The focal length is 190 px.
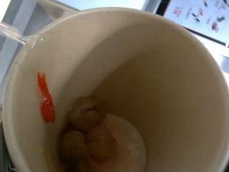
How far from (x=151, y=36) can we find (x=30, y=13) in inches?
65.86

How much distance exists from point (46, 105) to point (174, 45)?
0.068 metres

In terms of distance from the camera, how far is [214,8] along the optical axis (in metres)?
1.417

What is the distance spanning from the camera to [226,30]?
1.422 m

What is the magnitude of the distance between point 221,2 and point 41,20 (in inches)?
58.88

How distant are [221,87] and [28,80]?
75 mm

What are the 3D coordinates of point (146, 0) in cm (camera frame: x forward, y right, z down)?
(141.5, 23.1, -64.2)

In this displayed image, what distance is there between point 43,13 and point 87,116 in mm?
1841

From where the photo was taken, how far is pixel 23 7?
4.423 ft

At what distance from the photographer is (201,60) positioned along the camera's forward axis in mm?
82

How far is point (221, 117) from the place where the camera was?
0.228ft

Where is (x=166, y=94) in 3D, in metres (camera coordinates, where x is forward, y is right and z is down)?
(0.101, 0.026, 0.004)

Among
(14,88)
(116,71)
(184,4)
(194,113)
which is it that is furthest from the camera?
(184,4)

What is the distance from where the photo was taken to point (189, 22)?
4.641ft

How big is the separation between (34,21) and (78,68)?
174.5 centimetres

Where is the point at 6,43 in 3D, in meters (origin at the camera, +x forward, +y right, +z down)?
(1.344, -0.851, -0.332)

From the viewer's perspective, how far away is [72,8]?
1397 millimetres

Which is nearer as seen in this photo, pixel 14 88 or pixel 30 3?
pixel 14 88

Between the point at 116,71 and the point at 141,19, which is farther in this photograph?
the point at 116,71

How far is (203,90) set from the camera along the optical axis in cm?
8.1

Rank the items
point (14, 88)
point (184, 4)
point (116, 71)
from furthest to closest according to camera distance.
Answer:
point (184, 4) > point (116, 71) > point (14, 88)

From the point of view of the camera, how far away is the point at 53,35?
81 millimetres
